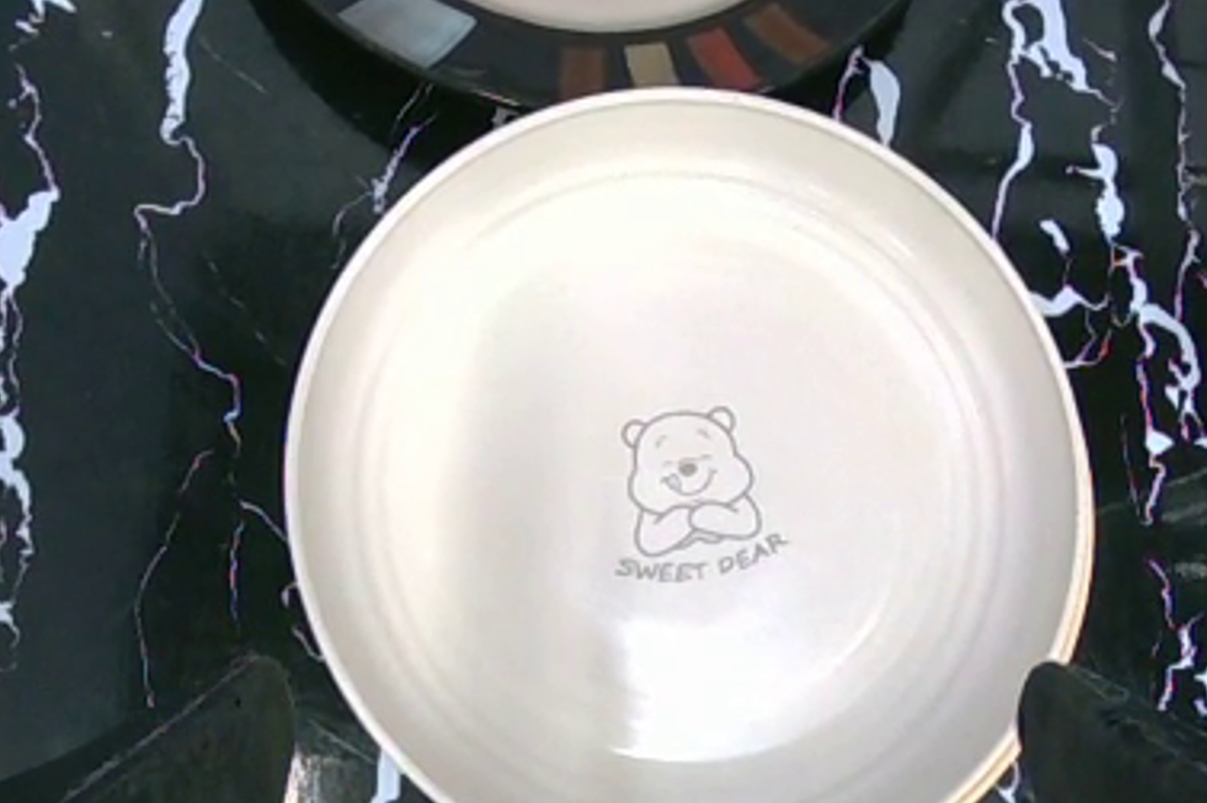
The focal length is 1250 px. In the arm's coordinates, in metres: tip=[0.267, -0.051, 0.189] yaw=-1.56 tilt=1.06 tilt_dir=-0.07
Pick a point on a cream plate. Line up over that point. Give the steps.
Cream plate: at (689, 481)
Where the gripper would land: (582, 741)
Offset right in the picture ≈ 0.027 m
Offset up in the picture ≈ 0.067 m
Picture right, in the arm's axes = (cos(yaw), sin(yaw)) = (cos(-1.56), sin(-1.56)) = (0.011, -1.000)
Picture up, in the arm's axes = (-sin(yaw), cos(yaw)) = (1.000, 0.011)
Move = offset right × picture right + offset up × picture up = 0.027 × (0.011, -1.000) + 0.067 × (1.000, 0.011) = (0.067, -0.026) m
New position = tip + move = (0.267, -0.051) + (0.067, -0.026) = (0.334, -0.077) m
Length of the move = √(0.067² + (-0.026)²) = 0.072 m
Lined up before the move (within 0.02 m)? 0.072 ≥ 0.02, so no
